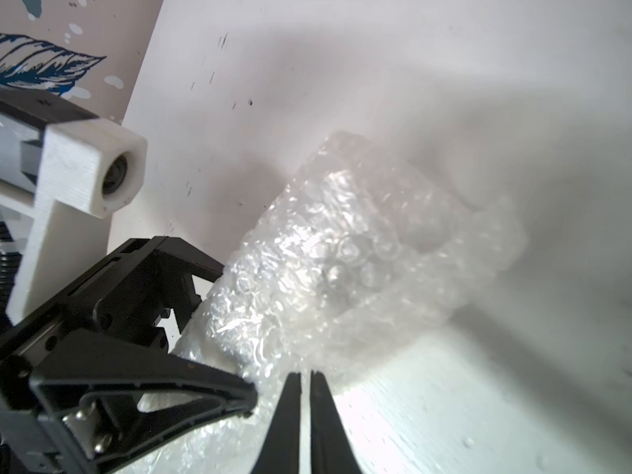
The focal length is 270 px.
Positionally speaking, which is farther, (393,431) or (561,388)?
(393,431)

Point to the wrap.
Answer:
(337, 266)

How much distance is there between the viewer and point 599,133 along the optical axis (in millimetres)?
106

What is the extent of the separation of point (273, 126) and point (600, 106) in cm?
18.1

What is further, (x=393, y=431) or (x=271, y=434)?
(x=393, y=431)

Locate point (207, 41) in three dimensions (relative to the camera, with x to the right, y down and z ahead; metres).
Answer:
(-0.124, -0.208, 0.298)

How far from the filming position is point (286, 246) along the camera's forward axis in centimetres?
10.5

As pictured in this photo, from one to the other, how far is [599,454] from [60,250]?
22.0cm

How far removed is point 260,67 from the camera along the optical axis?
23.3 cm

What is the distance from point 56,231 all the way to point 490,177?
0.19 m

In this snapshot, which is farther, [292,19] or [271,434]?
[292,19]

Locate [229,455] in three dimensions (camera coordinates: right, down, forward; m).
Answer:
(-0.044, 0.102, 0.134)

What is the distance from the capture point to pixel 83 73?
1.389 feet

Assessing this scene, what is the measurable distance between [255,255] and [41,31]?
54.4cm

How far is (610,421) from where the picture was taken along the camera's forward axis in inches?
3.80

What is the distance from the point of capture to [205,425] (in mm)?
120

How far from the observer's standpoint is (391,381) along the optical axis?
0.14 metres

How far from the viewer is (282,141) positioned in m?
0.20
